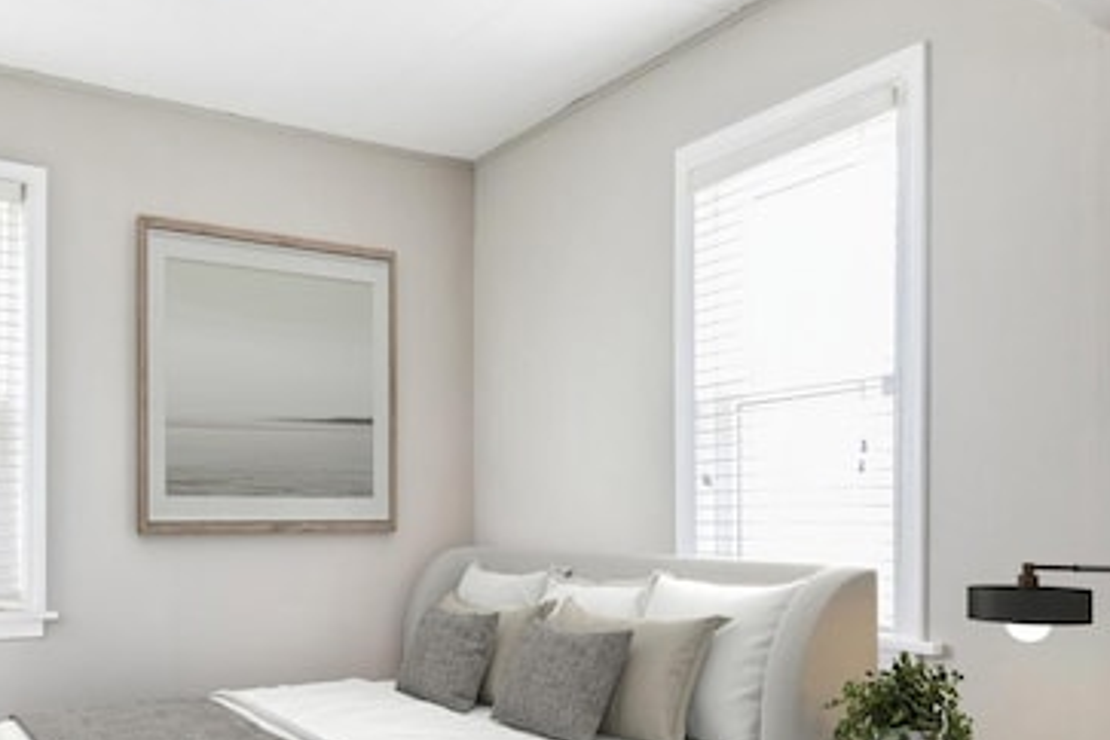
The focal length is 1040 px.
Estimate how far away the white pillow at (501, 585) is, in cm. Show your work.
Opposite edges: (456, 584), (545, 595)
Real size ≈ 32.2 cm
Apparent size = √((545 - 456)² + (595 - 584)²) = 90 px
Distance from the camera = focal length × real size / apparent size = 1040 × 32.2 / 90 = 372.1 cm
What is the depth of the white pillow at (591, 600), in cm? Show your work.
Opposite edges: (545, 598), (647, 596)
Real size ≈ 31.4 cm
Apparent size = √((647 - 545)² + (598 - 596)²) = 102 px
Distance from the camera = focal length × real size / apparent size = 1040 × 31.4 / 102 = 320.2 cm
